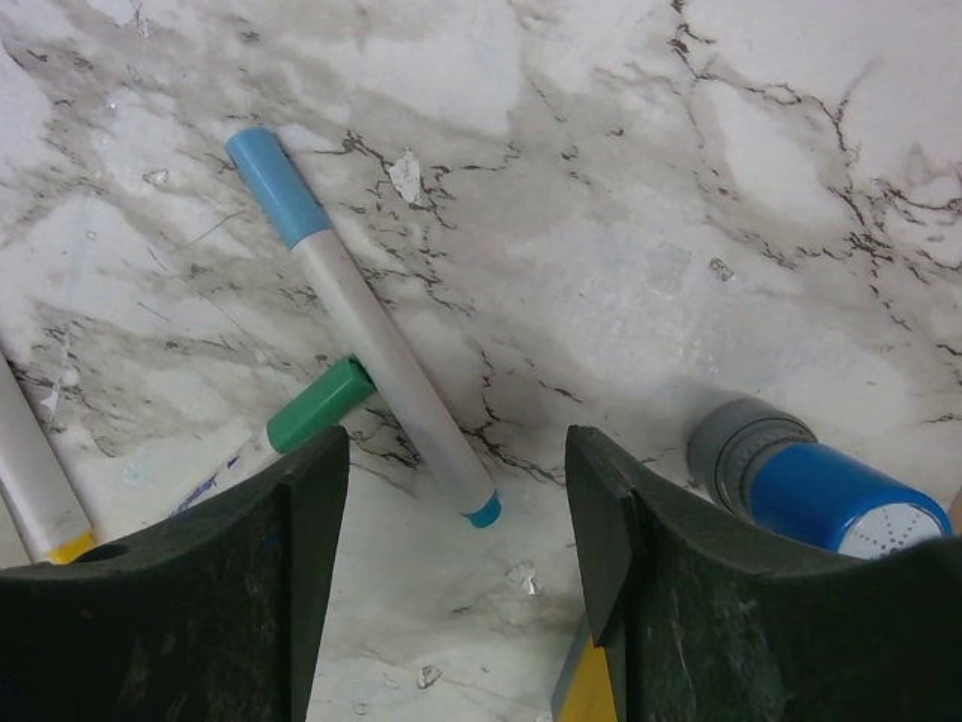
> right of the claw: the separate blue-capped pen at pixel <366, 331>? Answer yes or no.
No.
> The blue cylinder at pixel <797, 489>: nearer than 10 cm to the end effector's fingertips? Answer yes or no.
Yes.
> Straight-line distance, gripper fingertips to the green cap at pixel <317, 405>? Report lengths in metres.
Something like 0.041 m.
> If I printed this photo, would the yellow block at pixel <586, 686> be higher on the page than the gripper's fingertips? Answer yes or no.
No.
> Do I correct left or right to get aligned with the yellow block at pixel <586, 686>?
Right, that's it.
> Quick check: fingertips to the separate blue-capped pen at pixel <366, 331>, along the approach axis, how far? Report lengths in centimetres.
It's 2.7 cm.
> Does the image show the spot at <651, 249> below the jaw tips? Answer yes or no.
No.
